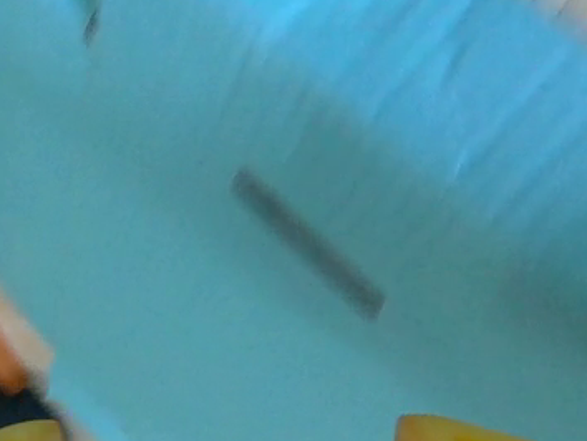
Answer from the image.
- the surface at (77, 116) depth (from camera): 7.2 inches
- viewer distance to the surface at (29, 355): 17.3 inches
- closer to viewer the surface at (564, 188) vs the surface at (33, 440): The surface at (33, 440)
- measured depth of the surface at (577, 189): 4.1 inches
